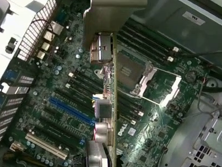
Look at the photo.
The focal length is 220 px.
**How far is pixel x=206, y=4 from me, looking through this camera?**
about 0.288 m

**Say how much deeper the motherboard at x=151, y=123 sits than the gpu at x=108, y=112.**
about 0.293 m

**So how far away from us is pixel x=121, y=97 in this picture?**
about 0.419 m

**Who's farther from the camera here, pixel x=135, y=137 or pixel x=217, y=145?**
pixel x=135, y=137

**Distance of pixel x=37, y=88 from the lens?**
about 0.401 m

